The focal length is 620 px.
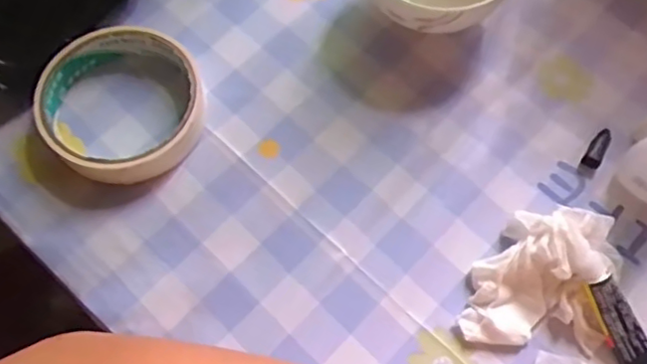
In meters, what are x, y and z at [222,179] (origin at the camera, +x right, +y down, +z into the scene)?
(-0.054, -0.001, 0.328)

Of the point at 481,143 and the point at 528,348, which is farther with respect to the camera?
the point at 481,143

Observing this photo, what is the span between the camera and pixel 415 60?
355 mm

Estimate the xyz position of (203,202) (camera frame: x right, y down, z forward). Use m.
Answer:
(-0.063, 0.011, 0.324)

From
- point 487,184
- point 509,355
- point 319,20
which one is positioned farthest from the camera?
point 319,20

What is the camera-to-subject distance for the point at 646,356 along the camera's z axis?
29.0 centimetres

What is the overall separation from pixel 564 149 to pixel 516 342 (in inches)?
4.39

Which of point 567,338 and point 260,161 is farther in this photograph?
point 260,161

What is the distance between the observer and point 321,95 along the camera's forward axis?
0.345 meters

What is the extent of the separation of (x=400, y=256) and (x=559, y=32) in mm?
167

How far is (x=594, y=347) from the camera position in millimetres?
294

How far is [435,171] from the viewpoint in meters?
0.329

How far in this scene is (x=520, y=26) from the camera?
1.192ft

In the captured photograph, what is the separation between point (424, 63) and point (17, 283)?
69.5 cm

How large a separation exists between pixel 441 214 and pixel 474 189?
2.3cm

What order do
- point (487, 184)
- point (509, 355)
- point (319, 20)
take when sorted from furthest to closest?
point (319, 20) → point (487, 184) → point (509, 355)

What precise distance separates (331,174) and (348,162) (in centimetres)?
1.1

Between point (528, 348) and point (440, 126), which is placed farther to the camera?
point (440, 126)

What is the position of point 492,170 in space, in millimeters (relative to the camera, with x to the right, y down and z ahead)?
(90, -6, 331)

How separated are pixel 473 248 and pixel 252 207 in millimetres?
116

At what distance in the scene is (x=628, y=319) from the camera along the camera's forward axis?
28.8 cm

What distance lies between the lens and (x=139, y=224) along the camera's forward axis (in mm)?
318

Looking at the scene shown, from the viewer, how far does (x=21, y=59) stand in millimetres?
376
